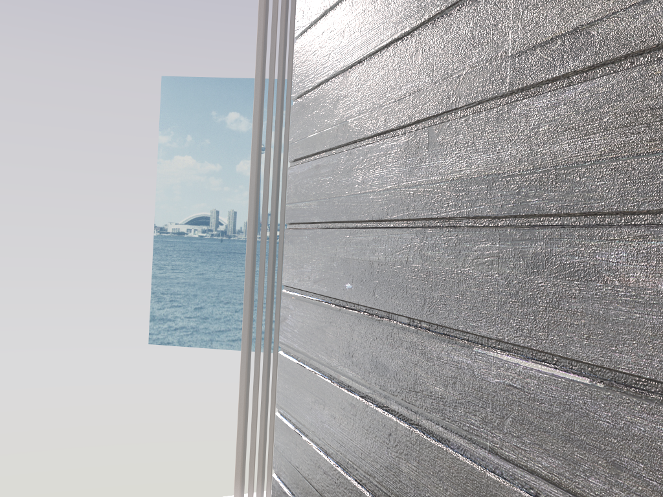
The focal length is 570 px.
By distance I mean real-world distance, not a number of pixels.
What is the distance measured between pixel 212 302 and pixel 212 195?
5825 millimetres

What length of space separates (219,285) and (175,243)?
333 centimetres

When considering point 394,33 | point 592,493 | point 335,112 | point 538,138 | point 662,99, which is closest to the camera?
point 662,99

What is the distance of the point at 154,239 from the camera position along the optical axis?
31.4 m

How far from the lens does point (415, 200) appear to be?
0.73 meters

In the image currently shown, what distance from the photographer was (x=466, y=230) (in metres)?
0.64

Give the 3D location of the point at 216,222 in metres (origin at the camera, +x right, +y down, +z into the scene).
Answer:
(-6.22, -1.38, 31.09)

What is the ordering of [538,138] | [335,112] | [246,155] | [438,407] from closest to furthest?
[538,138]
[438,407]
[335,112]
[246,155]

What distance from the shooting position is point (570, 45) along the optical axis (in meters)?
0.51

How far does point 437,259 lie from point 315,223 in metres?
0.39

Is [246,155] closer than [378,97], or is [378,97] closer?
[378,97]

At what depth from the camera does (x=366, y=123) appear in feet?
2.83

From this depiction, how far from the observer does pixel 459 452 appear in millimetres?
637

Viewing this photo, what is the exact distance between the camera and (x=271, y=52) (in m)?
1.63

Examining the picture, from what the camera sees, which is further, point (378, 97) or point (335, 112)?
point (335, 112)

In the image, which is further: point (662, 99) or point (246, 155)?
point (246, 155)

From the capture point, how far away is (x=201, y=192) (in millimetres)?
31186

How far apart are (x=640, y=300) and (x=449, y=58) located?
0.37 m

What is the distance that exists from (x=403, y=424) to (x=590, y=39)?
490mm

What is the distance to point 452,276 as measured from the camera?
25.8 inches

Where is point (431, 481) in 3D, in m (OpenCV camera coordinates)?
(0.12, 0.27, 0.67)

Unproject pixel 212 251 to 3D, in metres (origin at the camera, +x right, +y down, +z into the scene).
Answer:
(-6.48, 0.16, 31.13)

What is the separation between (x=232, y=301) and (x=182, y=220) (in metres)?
5.19
